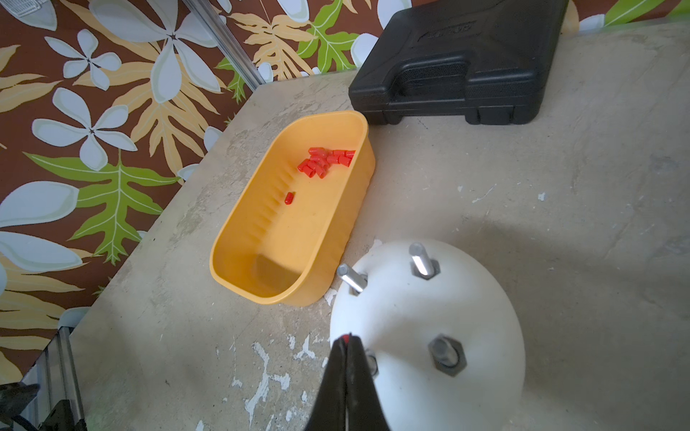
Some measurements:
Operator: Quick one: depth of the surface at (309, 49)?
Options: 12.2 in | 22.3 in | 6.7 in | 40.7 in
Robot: 22.3 in
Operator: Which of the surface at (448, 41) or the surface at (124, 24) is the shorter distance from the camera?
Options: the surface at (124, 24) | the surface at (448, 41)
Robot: the surface at (448, 41)
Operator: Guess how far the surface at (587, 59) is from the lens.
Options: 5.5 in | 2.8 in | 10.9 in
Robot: 10.9 in
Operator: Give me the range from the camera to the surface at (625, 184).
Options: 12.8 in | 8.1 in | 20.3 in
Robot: 8.1 in
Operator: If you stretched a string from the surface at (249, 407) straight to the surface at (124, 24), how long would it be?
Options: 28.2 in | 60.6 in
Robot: 28.2 in
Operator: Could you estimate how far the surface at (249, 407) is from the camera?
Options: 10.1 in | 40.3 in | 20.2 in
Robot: 10.1 in
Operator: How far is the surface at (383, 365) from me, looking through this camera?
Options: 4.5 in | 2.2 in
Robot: 4.5 in
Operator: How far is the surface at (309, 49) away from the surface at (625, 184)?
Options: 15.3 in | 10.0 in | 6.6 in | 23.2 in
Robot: 23.2 in
